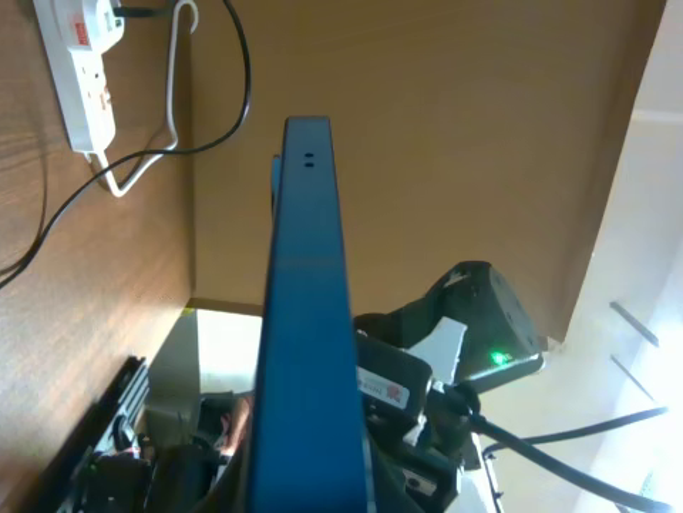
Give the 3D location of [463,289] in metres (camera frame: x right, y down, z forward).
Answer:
(0.070, 0.019, 0.274)

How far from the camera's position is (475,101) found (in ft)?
2.659

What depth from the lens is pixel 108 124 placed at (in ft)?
1.543

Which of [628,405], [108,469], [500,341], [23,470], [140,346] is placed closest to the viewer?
[500,341]

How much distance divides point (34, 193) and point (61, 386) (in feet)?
0.677

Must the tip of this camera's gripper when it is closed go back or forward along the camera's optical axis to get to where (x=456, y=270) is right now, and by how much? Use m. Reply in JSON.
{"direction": "forward", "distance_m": 0.199}

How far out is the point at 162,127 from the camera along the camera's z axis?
27.48 inches

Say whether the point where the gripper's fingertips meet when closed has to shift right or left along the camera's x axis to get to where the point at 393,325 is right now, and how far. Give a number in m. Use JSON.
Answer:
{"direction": "right", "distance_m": 0.039}

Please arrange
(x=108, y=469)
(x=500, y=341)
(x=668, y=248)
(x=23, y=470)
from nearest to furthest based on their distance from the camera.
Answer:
1. (x=500, y=341)
2. (x=23, y=470)
3. (x=108, y=469)
4. (x=668, y=248)

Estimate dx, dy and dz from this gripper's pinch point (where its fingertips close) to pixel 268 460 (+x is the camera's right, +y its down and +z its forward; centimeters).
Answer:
(-0.3, -0.5, -3.0)

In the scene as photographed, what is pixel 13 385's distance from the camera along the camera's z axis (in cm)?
38.3

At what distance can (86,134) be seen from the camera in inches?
17.30

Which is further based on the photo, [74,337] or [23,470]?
[74,337]

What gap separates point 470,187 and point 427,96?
18.2 cm

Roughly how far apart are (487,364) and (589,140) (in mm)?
720

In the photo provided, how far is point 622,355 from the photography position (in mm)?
2600

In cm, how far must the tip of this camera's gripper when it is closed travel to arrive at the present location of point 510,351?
18.4

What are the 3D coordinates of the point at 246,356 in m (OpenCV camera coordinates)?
(-0.604, 0.637, 2.905)

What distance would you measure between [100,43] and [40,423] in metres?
0.361

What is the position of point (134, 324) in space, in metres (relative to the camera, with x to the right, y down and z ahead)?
(-0.300, 0.098, 0.651)

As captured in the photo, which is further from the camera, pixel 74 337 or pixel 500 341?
pixel 74 337

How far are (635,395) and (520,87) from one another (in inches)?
93.56

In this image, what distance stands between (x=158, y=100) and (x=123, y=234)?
0.733 ft

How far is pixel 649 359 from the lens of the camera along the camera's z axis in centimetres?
243.7

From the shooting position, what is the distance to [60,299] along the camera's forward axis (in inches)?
17.73

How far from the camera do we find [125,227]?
1.952 ft

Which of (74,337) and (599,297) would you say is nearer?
(74,337)
